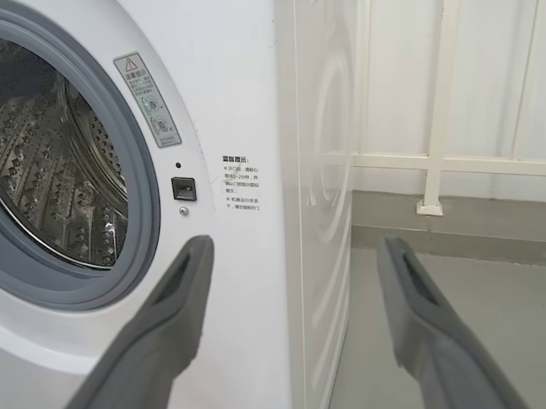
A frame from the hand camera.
Pixel (421, 131) has a depth from the camera of one hundred fifteen centimetres.
Pixel (35, 14) has a depth from the camera of thirty-four centimetres.
Pixel (406, 263) has a depth from the camera of nine centimetres.
Pixel (54, 206) has a depth from the camera of seventy-two centimetres.
